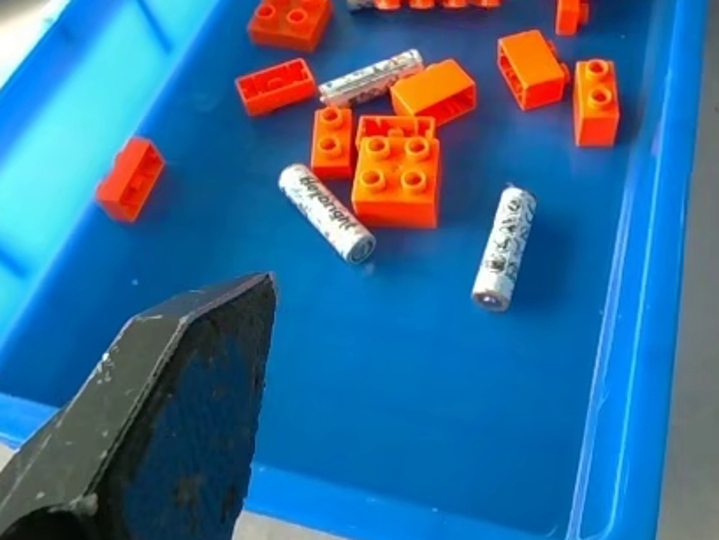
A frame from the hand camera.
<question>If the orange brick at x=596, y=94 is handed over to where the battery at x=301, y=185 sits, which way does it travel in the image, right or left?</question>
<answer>Left</answer>
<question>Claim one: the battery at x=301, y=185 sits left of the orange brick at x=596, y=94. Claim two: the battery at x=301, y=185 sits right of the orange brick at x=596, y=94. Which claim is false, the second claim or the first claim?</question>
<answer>The second claim</answer>
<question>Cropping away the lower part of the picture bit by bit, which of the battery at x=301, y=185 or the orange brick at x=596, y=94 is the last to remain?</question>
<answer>The orange brick</answer>
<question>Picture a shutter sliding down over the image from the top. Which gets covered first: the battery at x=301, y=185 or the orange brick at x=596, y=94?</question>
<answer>The orange brick</answer>
